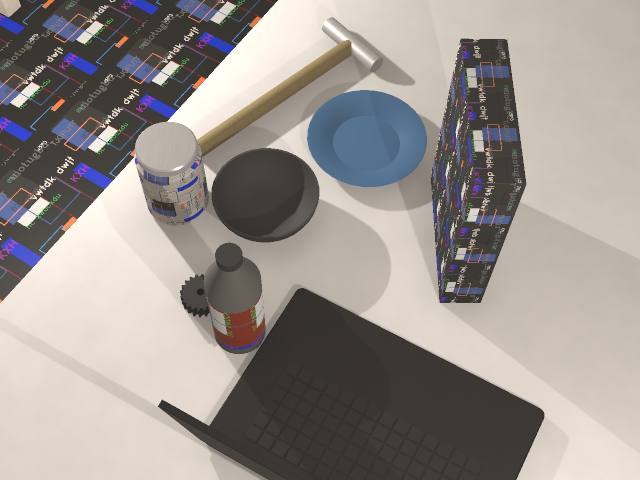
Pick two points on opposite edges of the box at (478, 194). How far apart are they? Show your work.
Physical span ≈ 34.2 cm
Edge pixels: (478, 39), (478, 302)
Apparent span = 302 - 39 = 263 px
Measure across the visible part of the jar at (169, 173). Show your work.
Physical span ≈ 8.1 cm
Edge pixels: (140, 178), (203, 168)
Apparent span = √((203 - 140)² + (178 - 168)²) = 64 px
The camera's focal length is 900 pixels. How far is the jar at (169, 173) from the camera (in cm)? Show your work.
Depth = focal length · physical span / apparent span = 900 · 8.1 / 64 = 113.9 cm
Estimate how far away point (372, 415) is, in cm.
109.6
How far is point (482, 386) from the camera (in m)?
1.118
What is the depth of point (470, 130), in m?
0.976
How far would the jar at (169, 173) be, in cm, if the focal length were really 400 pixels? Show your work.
Depth = focal length · physical span / apparent span = 400 · 8.1 / 64 = 50.6 cm
